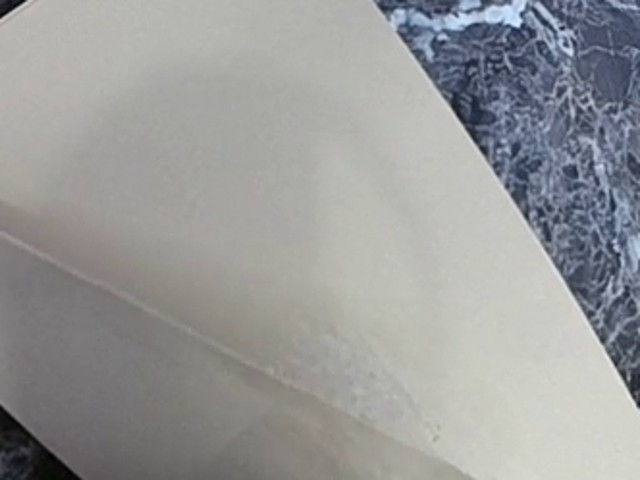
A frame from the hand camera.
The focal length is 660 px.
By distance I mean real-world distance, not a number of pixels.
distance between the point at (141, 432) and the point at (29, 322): 2.4 cm
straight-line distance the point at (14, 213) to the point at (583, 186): 15.1 cm
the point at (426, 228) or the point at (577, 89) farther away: the point at (577, 89)
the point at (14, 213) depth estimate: 9.5 cm
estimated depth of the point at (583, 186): 18.2 cm
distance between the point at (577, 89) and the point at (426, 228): 8.3 cm
